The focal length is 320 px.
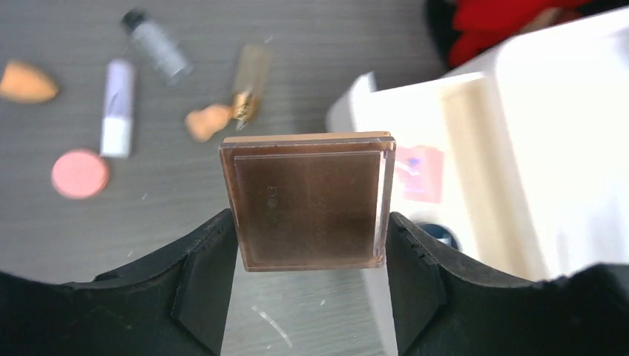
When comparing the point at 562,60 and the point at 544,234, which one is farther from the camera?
the point at 562,60

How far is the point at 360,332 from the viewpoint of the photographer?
1.530 ft

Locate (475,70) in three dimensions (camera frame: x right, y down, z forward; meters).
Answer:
(0.135, -0.092, 0.266)

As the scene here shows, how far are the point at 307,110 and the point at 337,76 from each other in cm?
7.1

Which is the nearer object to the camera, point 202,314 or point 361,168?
point 202,314

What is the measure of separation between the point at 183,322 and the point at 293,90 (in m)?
0.41

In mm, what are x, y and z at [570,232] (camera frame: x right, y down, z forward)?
(211, 43, 261)

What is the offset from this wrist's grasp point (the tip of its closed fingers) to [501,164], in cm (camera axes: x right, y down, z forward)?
(15.4, -3.1, 10.7)

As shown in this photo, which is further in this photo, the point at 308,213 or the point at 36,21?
the point at 36,21

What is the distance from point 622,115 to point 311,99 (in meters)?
0.34

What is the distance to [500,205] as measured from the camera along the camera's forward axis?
0.28 metres

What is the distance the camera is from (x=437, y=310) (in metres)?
0.08

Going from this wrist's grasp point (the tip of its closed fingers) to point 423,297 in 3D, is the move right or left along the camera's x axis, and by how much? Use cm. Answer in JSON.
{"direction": "right", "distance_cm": 3.3}

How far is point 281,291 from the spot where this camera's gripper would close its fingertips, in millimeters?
325

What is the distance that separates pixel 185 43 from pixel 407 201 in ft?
1.14

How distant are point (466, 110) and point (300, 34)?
0.28 m

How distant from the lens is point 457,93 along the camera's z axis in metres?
0.29

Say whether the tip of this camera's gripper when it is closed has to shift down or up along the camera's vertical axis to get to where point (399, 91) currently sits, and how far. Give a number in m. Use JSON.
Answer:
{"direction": "up", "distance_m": 0.086}

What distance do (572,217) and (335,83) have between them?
0.33m

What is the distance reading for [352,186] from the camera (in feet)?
0.43

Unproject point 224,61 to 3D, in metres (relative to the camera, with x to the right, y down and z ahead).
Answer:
(-0.122, -0.161, 0.434)

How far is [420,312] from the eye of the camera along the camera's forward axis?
91 mm

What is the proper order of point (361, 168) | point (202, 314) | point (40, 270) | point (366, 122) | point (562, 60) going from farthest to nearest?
point (40, 270), point (562, 60), point (366, 122), point (361, 168), point (202, 314)

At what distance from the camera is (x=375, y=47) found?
0.49 metres

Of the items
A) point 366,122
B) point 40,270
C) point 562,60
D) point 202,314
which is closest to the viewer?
point 202,314

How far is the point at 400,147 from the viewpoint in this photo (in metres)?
0.32

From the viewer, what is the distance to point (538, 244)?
0.24m
